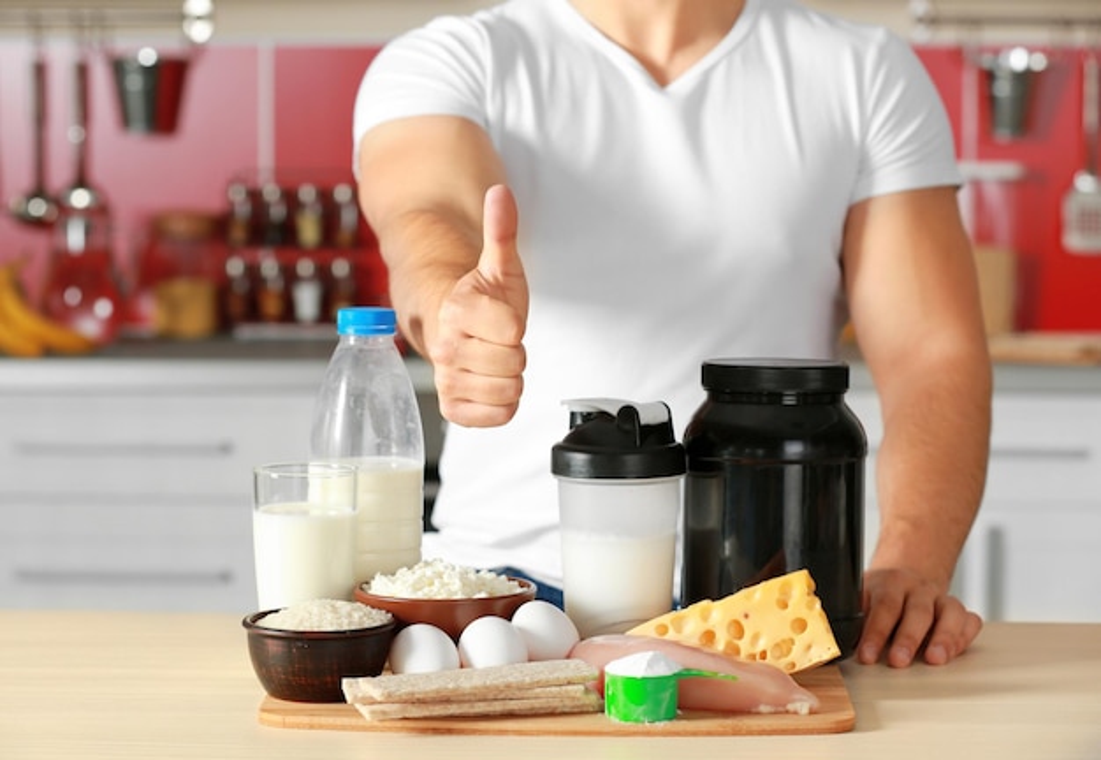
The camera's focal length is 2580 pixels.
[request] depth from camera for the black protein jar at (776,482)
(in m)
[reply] 1.96 m
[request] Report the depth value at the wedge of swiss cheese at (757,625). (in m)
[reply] 1.91 m
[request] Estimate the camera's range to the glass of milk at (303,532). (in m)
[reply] 1.94 m
